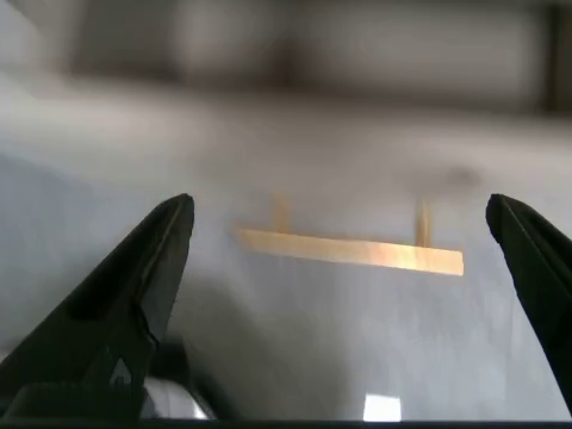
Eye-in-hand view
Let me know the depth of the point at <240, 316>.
26.9 inches
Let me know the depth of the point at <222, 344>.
26.9 inches
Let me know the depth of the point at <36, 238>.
30.0 inches
